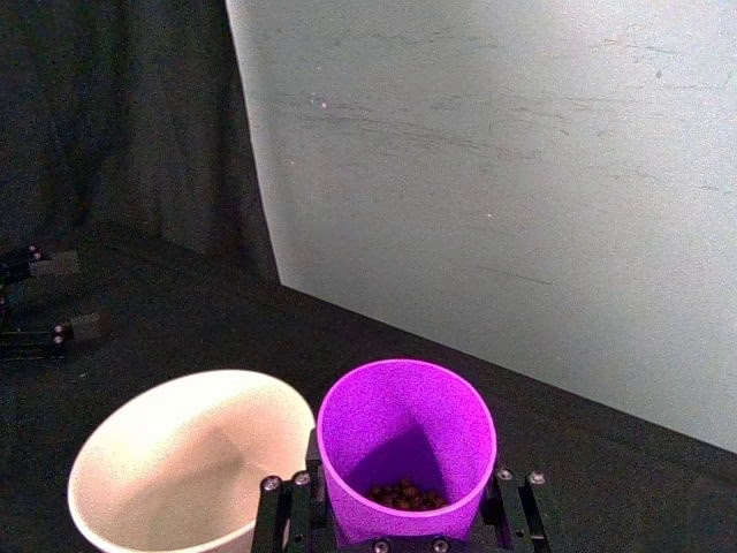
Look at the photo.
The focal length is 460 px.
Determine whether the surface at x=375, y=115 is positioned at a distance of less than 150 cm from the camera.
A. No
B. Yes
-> B
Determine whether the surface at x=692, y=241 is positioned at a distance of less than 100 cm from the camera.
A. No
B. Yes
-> B
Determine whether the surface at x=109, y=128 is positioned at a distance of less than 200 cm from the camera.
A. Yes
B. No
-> A
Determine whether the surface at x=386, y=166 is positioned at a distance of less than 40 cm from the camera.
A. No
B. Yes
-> A
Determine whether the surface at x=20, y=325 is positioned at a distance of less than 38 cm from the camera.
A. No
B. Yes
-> A
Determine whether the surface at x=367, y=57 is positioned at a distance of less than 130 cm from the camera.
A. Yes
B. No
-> A
